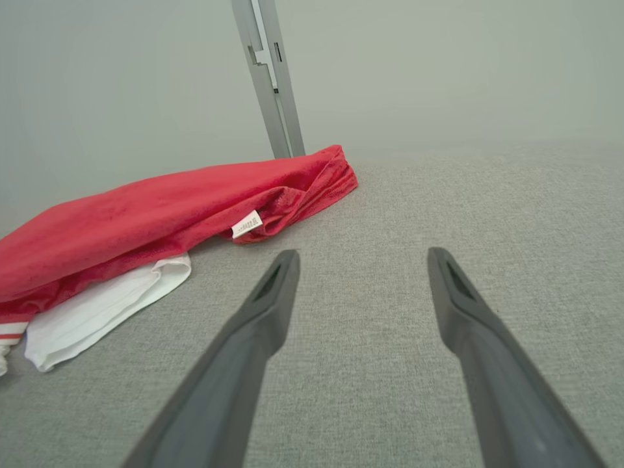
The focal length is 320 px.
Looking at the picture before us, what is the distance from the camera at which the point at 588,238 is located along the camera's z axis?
0.23 m

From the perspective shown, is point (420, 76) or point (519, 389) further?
point (420, 76)

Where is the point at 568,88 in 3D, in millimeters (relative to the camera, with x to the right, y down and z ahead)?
(532, -304, 597)

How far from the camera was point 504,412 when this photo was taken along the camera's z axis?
0.06m

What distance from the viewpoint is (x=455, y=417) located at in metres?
0.16

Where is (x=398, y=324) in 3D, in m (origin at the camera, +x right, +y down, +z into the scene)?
(0.056, 0.059, 0.204)

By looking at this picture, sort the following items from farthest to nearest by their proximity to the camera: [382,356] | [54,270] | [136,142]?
[136,142]
[54,270]
[382,356]

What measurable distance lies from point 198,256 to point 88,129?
0.72 metres

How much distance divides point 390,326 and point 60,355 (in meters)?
0.23

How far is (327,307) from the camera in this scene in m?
0.23

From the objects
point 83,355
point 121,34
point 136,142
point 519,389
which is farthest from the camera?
point 136,142

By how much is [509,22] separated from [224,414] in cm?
76.2

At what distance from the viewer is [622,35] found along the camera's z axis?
52.8 cm

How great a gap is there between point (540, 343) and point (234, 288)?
0.21 m

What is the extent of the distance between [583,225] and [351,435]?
0.813 ft

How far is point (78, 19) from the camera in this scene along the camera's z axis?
67.6 cm

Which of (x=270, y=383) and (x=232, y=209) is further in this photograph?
(x=232, y=209)

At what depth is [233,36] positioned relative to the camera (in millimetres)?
652

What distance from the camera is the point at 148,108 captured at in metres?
0.76

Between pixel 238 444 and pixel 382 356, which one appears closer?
pixel 238 444

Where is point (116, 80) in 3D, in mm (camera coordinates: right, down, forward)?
(-422, -333, 739)

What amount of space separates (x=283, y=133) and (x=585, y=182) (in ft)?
1.96

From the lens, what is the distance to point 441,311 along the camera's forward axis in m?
0.09
